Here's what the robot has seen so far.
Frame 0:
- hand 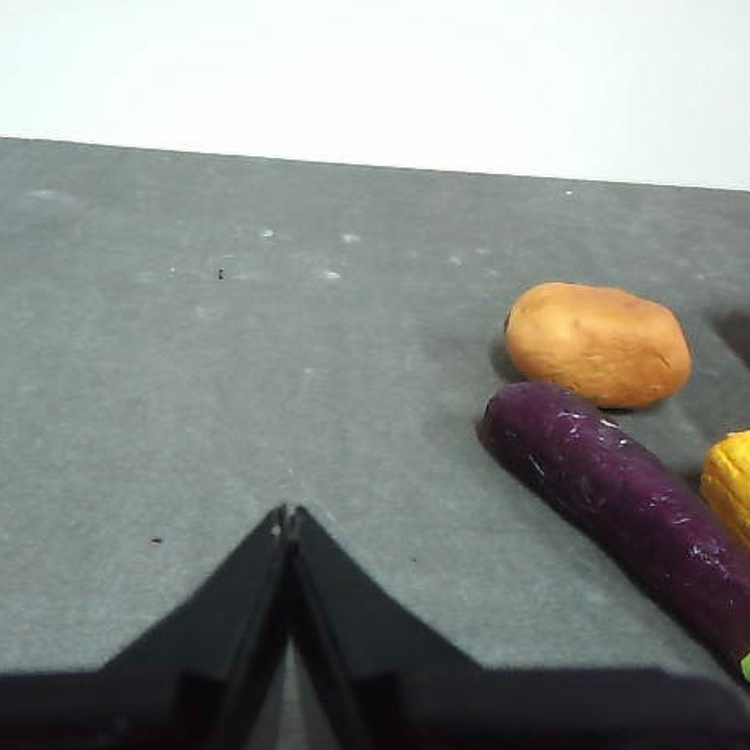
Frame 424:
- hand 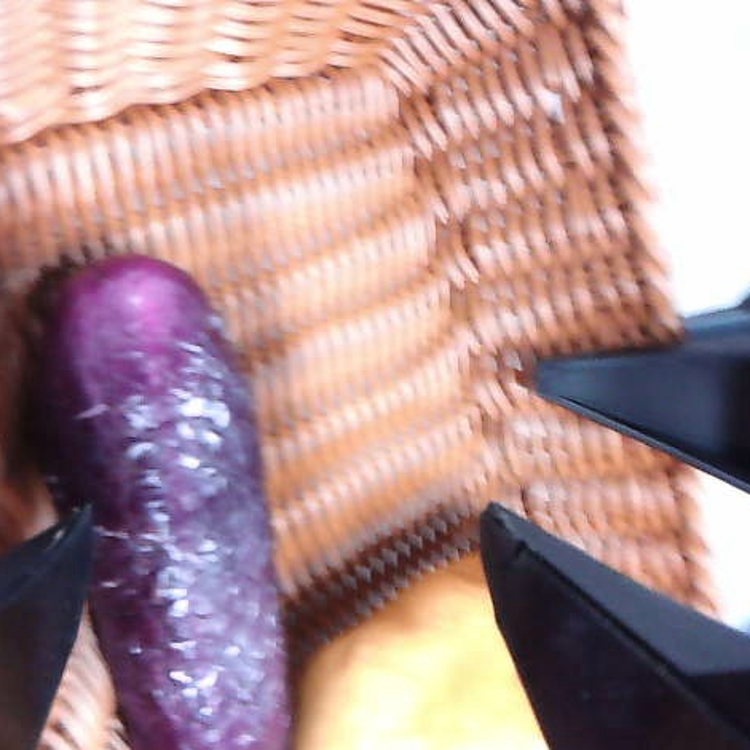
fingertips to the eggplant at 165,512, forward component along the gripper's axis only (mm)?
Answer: 8 mm
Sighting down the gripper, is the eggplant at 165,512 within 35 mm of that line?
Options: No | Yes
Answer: Yes
